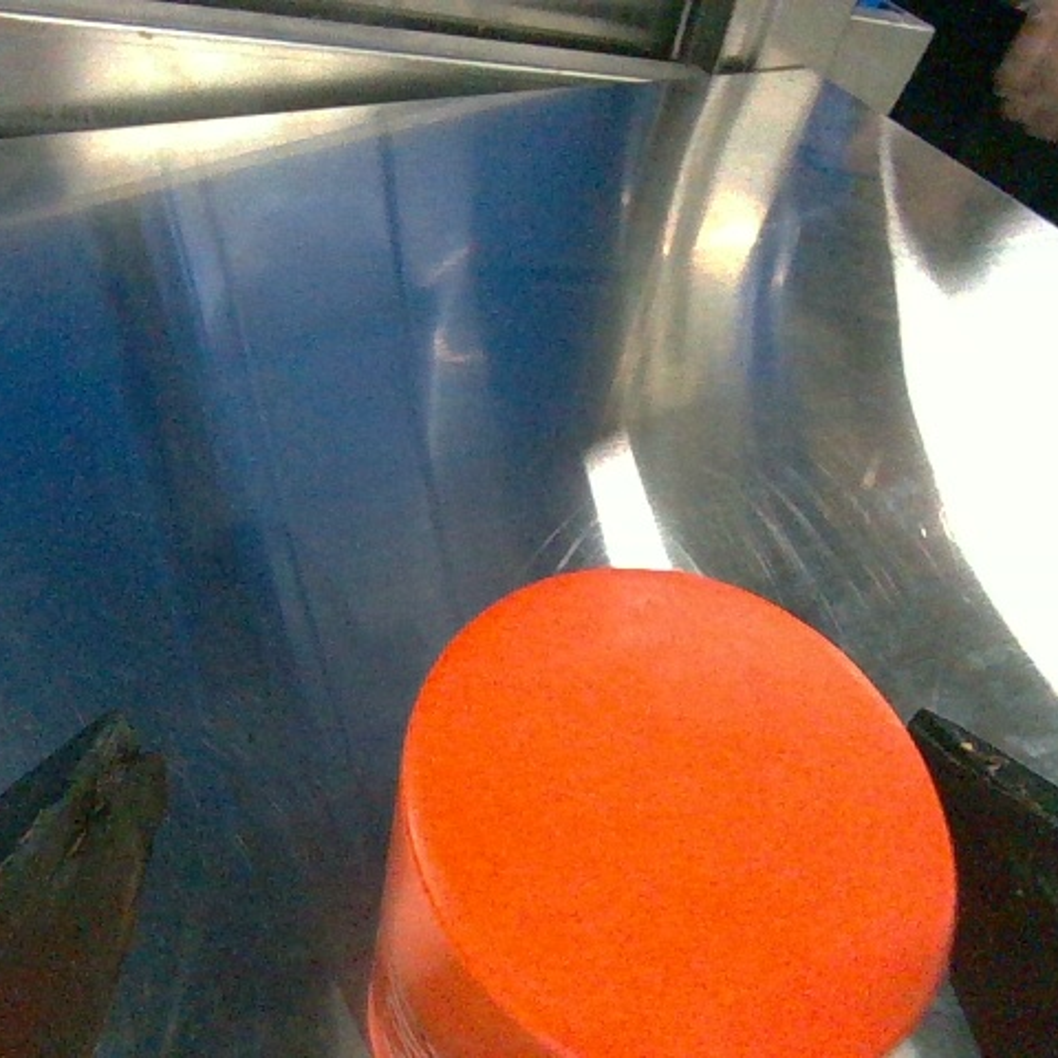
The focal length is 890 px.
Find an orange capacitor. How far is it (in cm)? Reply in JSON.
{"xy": [671, 818], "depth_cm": 6.7}
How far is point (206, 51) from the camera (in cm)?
33.0
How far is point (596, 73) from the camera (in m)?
0.41
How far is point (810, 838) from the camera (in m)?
0.07
